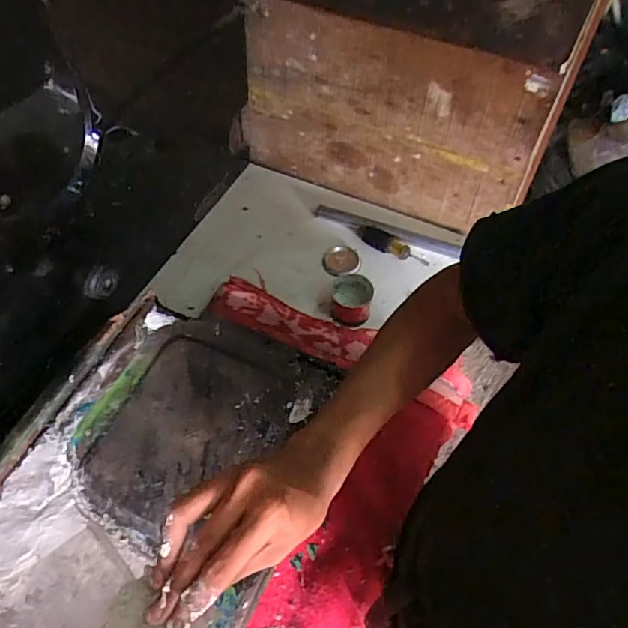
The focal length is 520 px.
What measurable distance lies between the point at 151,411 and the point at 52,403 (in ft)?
0.430

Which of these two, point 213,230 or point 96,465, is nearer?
point 96,465

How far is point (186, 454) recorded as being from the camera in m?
0.701

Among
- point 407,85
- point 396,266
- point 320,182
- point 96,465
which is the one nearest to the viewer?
point 96,465

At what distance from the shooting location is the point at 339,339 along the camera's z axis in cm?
85.5

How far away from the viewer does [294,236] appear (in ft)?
3.329

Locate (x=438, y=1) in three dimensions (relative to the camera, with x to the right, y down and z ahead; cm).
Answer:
(17.2, -43.1, 71.6)

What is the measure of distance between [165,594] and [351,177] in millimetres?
866

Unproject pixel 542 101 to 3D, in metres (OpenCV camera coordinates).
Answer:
(0.339, -0.315, 0.769)

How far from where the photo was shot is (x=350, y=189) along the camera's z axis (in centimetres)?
106.5

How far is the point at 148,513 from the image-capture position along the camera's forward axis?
25.97 inches

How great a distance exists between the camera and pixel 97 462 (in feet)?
2.257

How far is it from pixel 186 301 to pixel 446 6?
24.15 inches

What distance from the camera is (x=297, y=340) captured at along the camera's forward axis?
2.747 ft

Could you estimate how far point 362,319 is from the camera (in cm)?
88.1

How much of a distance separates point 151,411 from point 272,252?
0.391 metres

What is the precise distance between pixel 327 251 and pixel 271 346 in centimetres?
26.9

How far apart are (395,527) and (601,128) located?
1366mm

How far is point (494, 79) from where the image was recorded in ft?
2.556

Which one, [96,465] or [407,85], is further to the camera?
[407,85]

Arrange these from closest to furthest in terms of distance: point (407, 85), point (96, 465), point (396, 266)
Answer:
point (96, 465), point (407, 85), point (396, 266)

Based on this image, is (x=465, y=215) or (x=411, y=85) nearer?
(x=411, y=85)

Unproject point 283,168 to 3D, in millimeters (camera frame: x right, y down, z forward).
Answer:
(-64, -305, 1091)
